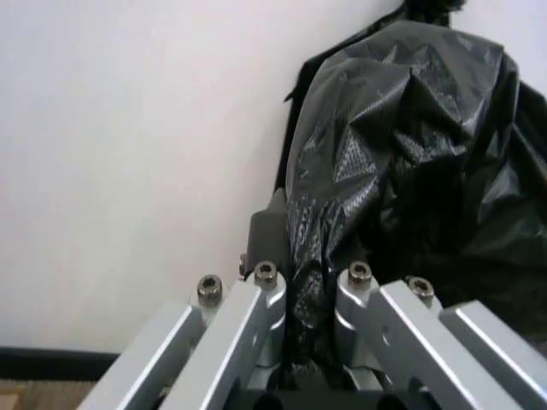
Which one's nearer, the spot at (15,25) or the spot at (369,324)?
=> the spot at (369,324)
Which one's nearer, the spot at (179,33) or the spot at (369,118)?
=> the spot at (369,118)
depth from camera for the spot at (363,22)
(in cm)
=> 37.2cm
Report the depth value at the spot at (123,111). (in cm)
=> 36.4cm
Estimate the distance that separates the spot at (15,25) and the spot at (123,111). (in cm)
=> 12.6cm
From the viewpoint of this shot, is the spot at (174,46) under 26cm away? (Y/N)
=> N
